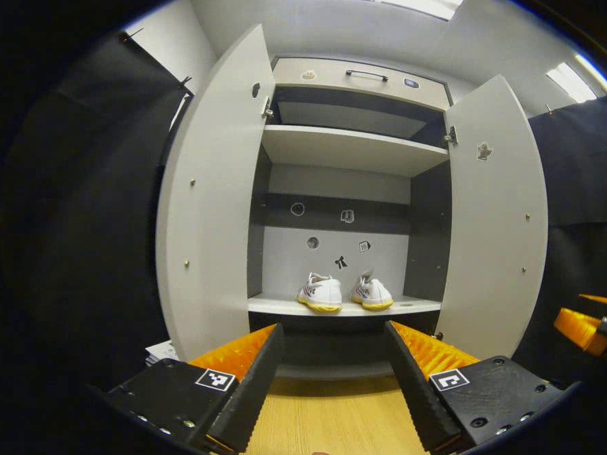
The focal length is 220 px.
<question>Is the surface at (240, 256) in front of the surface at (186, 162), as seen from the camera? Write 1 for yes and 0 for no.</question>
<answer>0</answer>
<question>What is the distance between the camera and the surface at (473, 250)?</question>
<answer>The surface at (473, 250) sits about 31.7 centimeters away.</answer>
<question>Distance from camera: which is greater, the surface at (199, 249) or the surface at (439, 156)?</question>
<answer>The surface at (439, 156) sits farther back.</answer>
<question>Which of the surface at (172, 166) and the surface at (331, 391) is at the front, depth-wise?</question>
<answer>Pretty sure it's the surface at (172, 166).</answer>
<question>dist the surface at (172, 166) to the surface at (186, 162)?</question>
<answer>Estimated: 1.7 centimeters.</answer>
